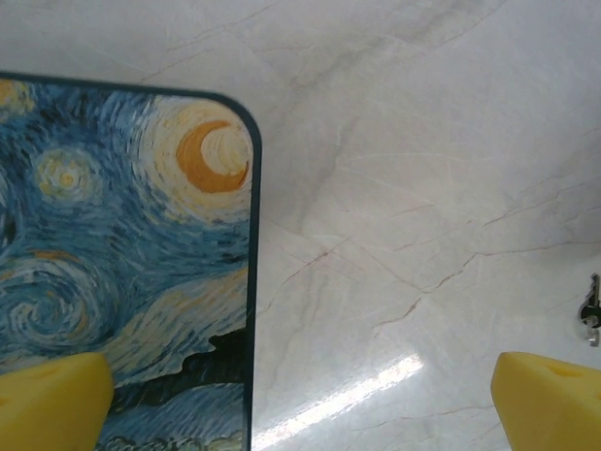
Q1. How far off is the tin box at x=119, y=257 from whoever took this picture in cm?
A1. 9.8 cm

Q2. Determine the distance from the tin box at x=119, y=257 to point x=189, y=368. (in cm)
A2. 3.5 cm

Q3. What is the depth value of point x=401, y=410 in cm?
A3. 19.4 cm

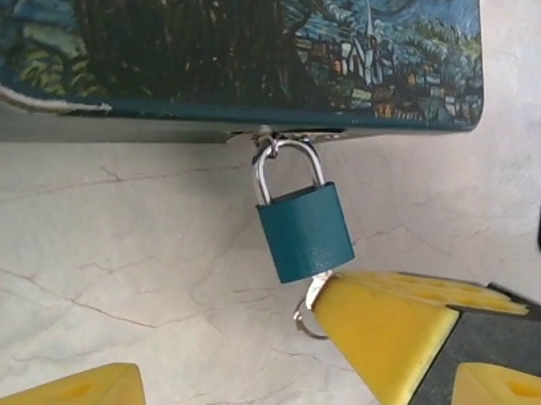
Q4. How far off is the teal padlock at x=305, y=234 from whoever took this picture in cm?
A4. 15.0 cm

Q5. Determine the distance from point x=532, y=222 to the teal padlock at x=305, y=234. (in cm)
A5. 35.1 cm

Q6. What is the depth value of point x=501, y=67 in cm?
A6. 38.9 cm

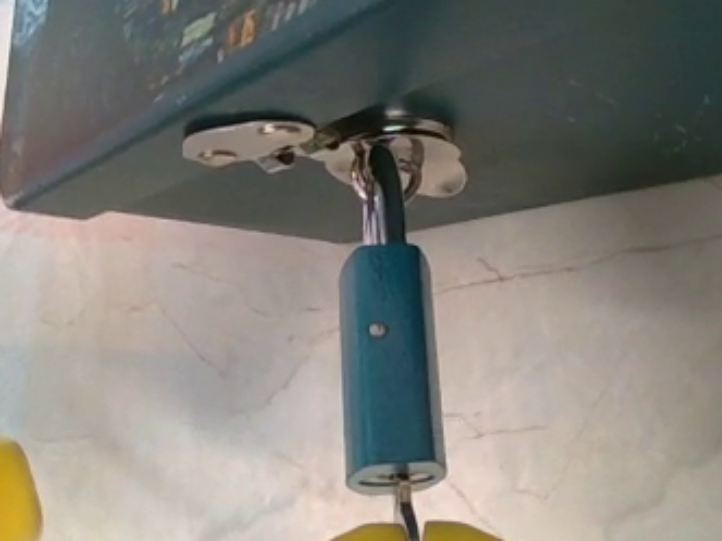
Q7. How far off is the thin grey key at x=405, y=513 from whoever took this picture in cm?
A7. 9.5 cm

Q8. Determine the distance from the hasp at x=333, y=144 to the thin grey key at x=405, y=513. (in cm)
A8. 4.5 cm

Q9. What is the depth value of the hasp at x=333, y=144 in cm?
A9. 10.6 cm

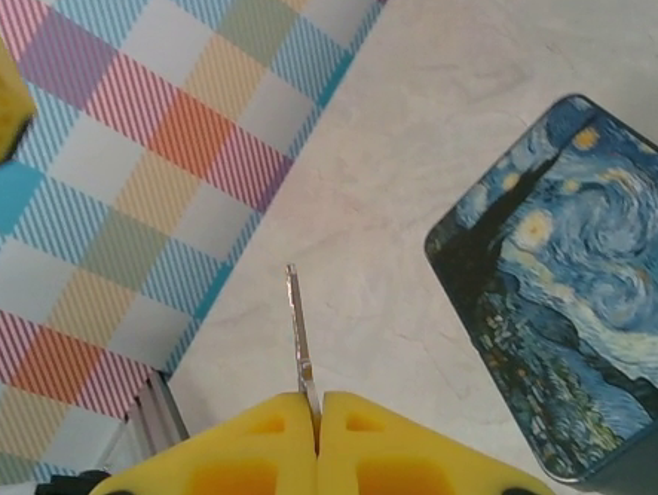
Q10. How far off is point x=147, y=251 from whoever took this picture in cm?
A10. 76.9 cm

Q11. Determine the distance from point x=378, y=237 to point x=106, y=335. (in cm)
A11. 43.1 cm

Q12. What is the depth value of point x=18, y=28 in cm?
A12. 63.2 cm

